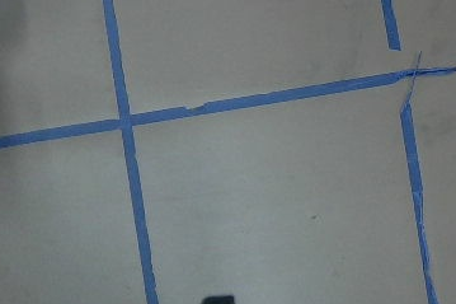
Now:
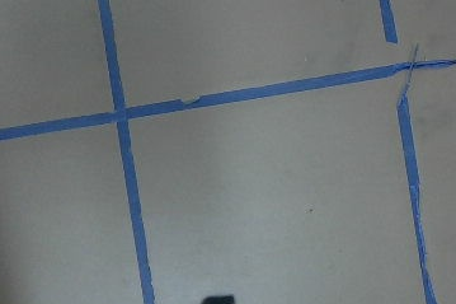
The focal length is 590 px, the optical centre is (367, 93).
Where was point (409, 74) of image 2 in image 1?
[412, 81]
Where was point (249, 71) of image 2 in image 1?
[253, 79]
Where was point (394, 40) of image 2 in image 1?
[397, 47]
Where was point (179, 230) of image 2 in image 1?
[183, 237]
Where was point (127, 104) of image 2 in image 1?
[132, 111]
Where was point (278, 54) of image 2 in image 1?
[282, 61]
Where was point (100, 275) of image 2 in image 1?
[105, 281]
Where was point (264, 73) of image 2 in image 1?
[268, 80]
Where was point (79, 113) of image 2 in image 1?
[84, 120]
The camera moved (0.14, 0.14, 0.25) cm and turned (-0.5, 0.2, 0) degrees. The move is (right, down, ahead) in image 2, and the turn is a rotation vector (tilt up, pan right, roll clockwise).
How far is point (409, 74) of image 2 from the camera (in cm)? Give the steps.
In image 1: (412, 81)
Lens distortion: small
Without the rotation = (412, 81) rotated by (0.5, -0.2, 0) degrees = (410, 76)
Shift in y = 76 - 74 = 2 px, too small to triangulate
Depth ≈ 51.4 cm
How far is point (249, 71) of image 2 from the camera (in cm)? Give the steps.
In image 1: (253, 79)
Lens distortion: small
Without the rotation = (253, 79) rotated by (0.5, -0.2, 0) degrees = (251, 74)
Shift in y = 74 - 71 = 3 px, too small to triangulate
Depth ≈ 51.5 cm
